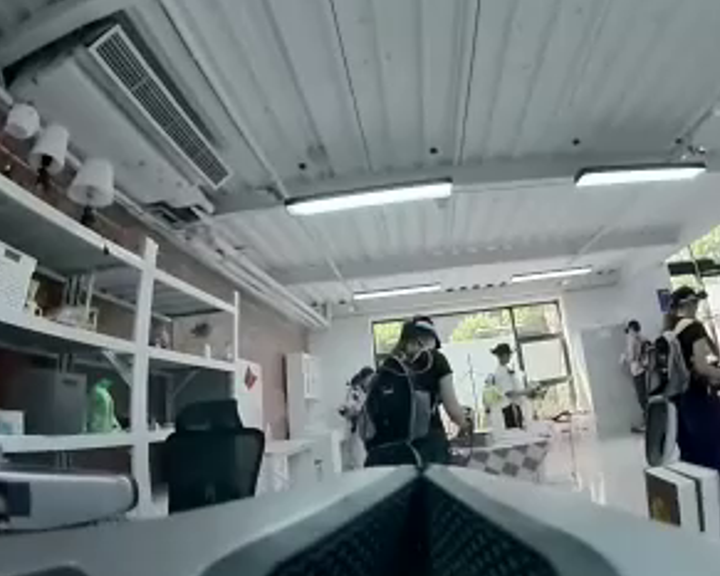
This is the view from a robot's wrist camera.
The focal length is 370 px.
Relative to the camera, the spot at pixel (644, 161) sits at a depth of 2.55 m.
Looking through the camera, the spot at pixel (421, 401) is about 1.63 m away.
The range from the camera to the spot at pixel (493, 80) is 2.01 m.
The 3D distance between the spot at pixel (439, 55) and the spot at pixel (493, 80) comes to 0.40 m.
